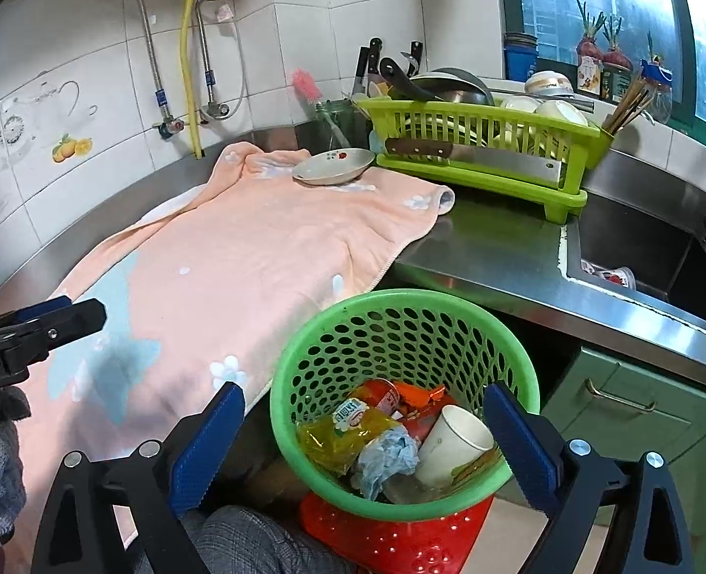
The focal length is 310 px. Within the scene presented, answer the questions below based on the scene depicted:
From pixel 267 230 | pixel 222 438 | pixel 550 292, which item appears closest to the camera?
pixel 222 438

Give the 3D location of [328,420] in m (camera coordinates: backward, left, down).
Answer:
(-0.276, 0.024, 0.127)

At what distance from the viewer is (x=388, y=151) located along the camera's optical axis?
0.510 metres

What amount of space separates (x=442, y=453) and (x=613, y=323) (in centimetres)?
24.6

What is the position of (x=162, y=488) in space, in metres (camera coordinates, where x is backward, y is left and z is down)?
(-0.054, 0.048, 0.049)

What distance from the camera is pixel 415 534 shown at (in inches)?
13.53

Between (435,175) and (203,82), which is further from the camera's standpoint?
(203,82)

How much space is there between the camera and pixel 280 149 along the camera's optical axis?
759mm

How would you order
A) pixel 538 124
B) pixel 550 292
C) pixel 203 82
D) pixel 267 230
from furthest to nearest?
1. pixel 203 82
2. pixel 267 230
3. pixel 538 124
4. pixel 550 292

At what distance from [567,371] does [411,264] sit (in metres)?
0.256

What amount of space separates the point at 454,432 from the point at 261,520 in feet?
0.843

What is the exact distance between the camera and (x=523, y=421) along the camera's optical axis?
7.7 centimetres

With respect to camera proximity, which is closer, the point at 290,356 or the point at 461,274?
the point at 290,356

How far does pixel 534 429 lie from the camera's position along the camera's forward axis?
0.072 meters

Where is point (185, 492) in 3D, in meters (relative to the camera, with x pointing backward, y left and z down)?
(-0.060, 0.045, 0.054)

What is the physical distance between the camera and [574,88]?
497 millimetres

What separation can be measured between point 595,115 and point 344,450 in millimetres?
639

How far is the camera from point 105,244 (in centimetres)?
49.4

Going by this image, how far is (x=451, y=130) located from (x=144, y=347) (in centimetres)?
54.7

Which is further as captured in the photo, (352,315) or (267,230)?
(267,230)

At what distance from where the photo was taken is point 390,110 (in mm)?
478

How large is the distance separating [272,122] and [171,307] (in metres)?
0.610

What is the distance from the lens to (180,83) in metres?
0.542
